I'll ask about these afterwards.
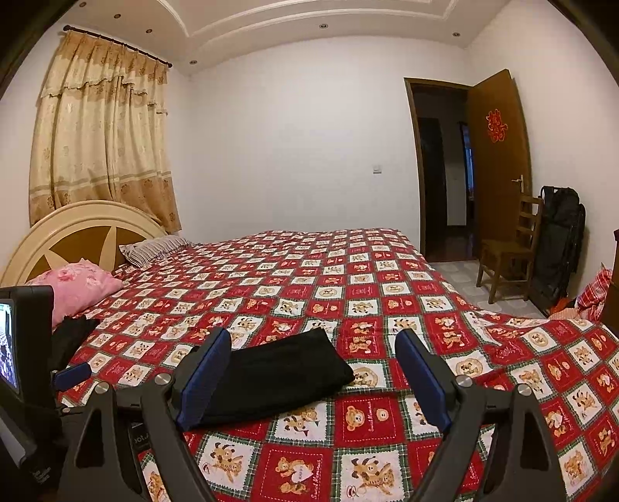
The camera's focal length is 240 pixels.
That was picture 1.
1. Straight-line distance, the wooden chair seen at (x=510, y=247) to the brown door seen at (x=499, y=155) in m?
about 0.98 metres
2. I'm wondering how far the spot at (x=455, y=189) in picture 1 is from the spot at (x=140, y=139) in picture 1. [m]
about 4.58 metres
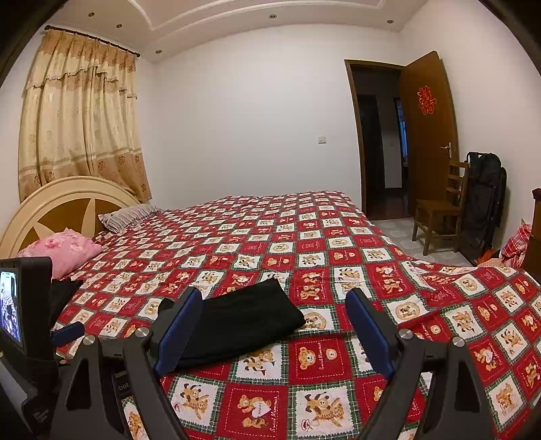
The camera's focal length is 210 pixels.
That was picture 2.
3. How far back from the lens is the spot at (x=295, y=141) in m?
about 2.20 metres
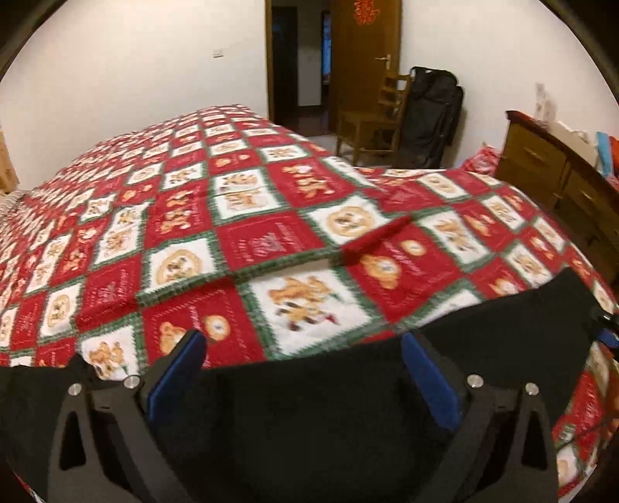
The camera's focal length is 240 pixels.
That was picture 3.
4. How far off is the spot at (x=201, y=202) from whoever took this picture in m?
about 0.30 metres
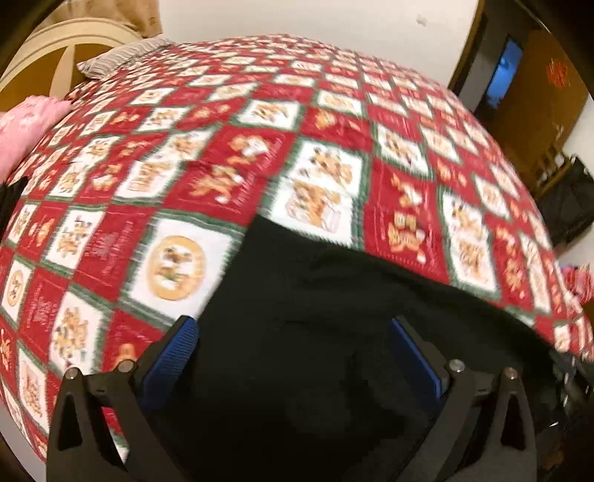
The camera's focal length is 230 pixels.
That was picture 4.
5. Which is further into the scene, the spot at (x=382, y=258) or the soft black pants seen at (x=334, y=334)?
the spot at (x=382, y=258)
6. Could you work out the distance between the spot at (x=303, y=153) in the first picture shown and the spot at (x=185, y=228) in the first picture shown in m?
about 1.45 metres
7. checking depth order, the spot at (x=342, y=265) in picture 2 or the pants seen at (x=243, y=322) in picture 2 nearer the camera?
the pants seen at (x=243, y=322) in picture 2
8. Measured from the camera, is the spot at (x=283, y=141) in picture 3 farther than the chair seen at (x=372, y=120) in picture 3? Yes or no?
no
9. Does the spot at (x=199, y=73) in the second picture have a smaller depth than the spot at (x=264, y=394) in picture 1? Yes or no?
no
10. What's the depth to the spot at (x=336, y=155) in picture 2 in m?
about 2.24 metres
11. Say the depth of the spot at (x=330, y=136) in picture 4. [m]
about 0.26 metres
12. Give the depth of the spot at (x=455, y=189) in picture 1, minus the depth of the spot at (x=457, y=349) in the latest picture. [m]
3.40 metres
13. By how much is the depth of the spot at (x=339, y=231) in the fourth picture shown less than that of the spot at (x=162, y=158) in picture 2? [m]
1.98 metres
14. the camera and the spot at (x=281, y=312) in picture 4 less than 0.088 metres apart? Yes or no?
no
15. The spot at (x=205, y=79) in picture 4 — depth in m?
about 0.38 metres
